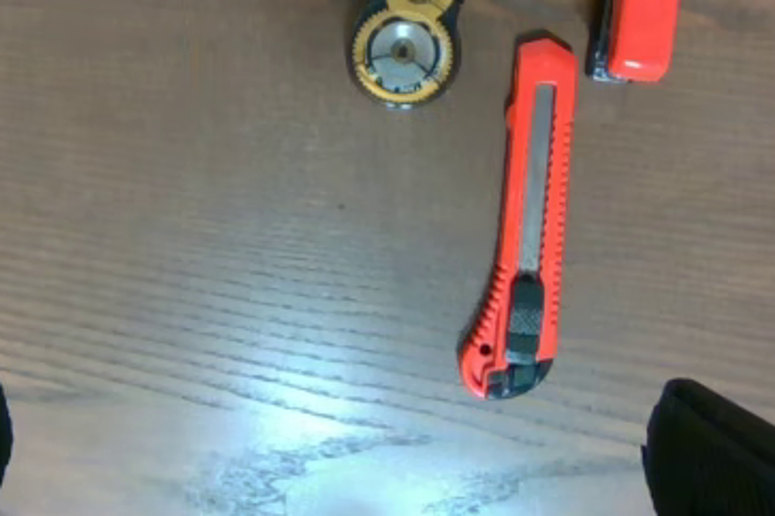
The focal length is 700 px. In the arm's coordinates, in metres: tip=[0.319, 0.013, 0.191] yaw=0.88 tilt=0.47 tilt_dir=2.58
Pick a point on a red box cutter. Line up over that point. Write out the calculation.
Red box cutter: at (511, 340)
Where the gripper would land: (351, 251)
Offset right in the picture ≈ 0.066 m
Offset up in the picture ≈ -0.034 m
Picture right, in the arm's axes = (cos(yaw), sin(yaw)) = (cos(0.88), sin(0.88)) = (0.637, 0.771)
Picture up, in the arm's axes = (-sin(yaw), cos(yaw)) = (-0.771, 0.637)
Move = offset right × picture right + offset up × picture up = 0.066 × (0.637, 0.771) + (-0.034) × (-0.771, 0.637) = (0.068, 0.029) m
Goal = tip + move = (0.319, 0.013) + (0.068, 0.029) = (0.387, 0.042) m
Distance to move = √(0.068² + 0.029²) = 0.074 m
Already lined up (within 0.02 m)? 0.074 ≥ 0.02, so no
